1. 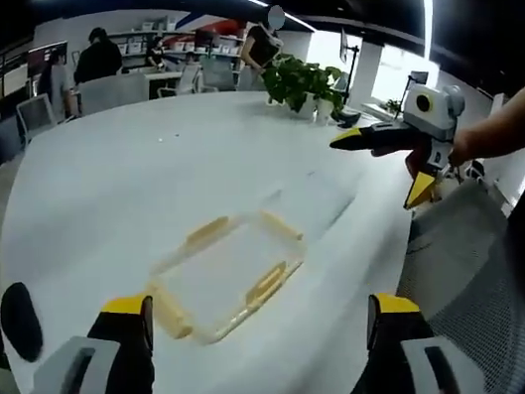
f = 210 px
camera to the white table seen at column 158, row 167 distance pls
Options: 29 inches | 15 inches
15 inches
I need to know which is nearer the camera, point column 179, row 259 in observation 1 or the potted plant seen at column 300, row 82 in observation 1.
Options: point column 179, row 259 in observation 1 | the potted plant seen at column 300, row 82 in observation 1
point column 179, row 259 in observation 1
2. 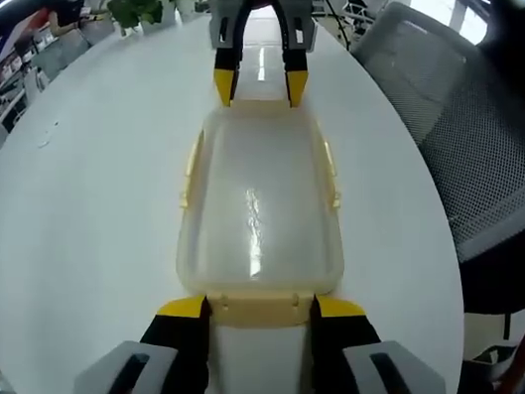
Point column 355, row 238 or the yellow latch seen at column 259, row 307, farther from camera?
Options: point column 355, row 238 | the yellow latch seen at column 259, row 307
point column 355, row 238
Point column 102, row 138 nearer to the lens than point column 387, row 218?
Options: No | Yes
No
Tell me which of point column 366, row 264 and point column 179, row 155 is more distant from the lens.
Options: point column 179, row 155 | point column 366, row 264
point column 179, row 155
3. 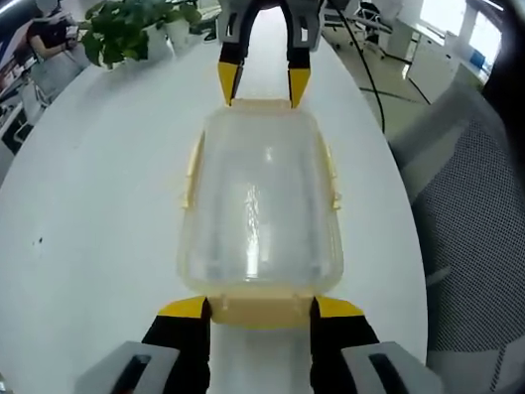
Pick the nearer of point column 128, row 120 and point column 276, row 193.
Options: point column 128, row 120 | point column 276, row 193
point column 276, row 193
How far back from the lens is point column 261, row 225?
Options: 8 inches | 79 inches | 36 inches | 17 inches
8 inches
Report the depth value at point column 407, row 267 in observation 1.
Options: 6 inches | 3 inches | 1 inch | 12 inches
12 inches
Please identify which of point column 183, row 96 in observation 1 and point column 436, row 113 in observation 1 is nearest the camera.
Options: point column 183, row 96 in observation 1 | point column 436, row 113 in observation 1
point column 436, row 113 in observation 1
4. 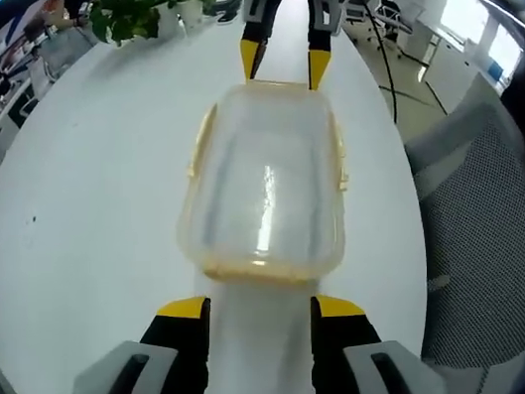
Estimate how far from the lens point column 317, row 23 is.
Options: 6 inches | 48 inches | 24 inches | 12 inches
6 inches
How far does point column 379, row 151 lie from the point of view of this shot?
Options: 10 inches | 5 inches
10 inches
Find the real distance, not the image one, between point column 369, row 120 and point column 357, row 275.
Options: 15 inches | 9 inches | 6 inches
9 inches
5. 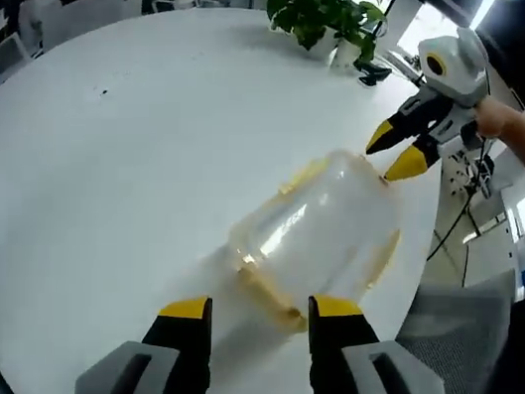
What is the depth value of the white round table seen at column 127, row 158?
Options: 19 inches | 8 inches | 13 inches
8 inches
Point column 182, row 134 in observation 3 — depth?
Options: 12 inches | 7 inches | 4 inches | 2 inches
12 inches
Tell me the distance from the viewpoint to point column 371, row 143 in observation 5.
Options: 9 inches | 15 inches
9 inches
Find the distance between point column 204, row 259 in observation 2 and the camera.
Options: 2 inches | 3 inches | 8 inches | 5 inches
5 inches
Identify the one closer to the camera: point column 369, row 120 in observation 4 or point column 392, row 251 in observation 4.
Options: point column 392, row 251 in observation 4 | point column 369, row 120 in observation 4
point column 392, row 251 in observation 4
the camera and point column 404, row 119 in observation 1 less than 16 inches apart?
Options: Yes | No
Yes
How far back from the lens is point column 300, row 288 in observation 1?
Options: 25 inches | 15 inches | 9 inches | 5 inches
9 inches
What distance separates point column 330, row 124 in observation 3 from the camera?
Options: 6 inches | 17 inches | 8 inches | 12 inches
12 inches
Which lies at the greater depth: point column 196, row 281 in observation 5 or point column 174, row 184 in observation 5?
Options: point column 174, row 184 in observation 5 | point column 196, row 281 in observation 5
point column 174, row 184 in observation 5
